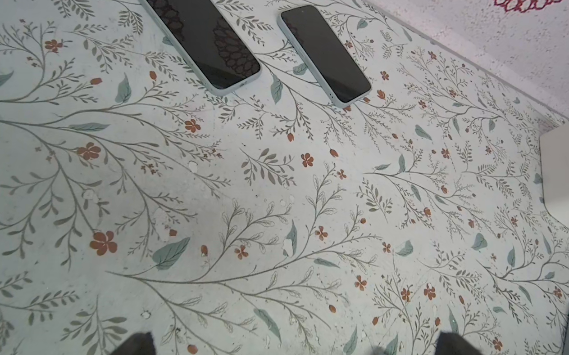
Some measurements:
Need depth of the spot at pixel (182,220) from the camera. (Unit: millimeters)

271 millimeters.

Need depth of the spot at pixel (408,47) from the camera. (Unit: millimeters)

515 millimeters.

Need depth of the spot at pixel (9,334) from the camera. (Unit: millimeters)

204 millimeters.

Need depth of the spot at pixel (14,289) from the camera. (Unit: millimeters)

213 millimeters.

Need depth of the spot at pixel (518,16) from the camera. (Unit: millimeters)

543 millimeters.

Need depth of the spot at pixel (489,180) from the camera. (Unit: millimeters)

460 millimeters.

